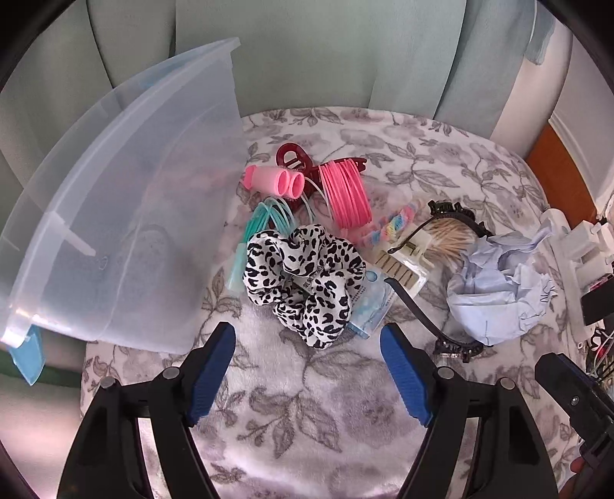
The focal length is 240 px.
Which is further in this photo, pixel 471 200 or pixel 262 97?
pixel 262 97

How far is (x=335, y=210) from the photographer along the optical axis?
0.584 ft

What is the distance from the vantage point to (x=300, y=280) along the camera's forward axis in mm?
175

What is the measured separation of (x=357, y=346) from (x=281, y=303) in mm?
67

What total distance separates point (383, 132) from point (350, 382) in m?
0.316

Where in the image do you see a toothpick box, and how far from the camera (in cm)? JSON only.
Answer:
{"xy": [441, 238], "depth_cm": 17.9}

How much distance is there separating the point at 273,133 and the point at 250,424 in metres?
0.354

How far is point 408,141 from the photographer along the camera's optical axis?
10.96 inches

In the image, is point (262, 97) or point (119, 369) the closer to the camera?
point (119, 369)

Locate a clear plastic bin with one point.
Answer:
(126, 215)

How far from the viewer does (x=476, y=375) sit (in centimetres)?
14.3

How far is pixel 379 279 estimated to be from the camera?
0.166 meters

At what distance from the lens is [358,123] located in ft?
0.982

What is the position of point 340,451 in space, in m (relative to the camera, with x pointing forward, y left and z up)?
(0.132, -0.025, -0.140)

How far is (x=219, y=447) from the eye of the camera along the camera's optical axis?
0.446 feet

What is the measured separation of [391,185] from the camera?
0.240 metres

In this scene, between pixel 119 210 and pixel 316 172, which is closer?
pixel 119 210

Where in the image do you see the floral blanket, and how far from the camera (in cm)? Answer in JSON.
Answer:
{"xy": [307, 415], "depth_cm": 14.8}

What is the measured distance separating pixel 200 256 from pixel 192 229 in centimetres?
2.8

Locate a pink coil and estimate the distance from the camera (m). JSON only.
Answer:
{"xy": [345, 192], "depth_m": 0.172}

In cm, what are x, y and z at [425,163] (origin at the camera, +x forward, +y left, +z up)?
(25.5, -15.4, 12.9)

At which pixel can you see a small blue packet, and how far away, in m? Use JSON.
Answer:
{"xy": [370, 310], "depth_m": 0.158}

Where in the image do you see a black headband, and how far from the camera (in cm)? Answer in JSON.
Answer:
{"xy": [414, 308], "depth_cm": 14.2}
